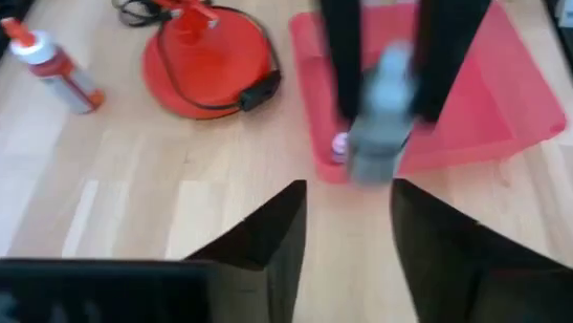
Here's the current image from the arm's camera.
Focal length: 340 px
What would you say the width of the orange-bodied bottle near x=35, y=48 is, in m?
0.034 meters

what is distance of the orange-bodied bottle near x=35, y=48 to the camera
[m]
0.295 meters

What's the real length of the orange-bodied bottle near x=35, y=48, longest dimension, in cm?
11.7 centimeters

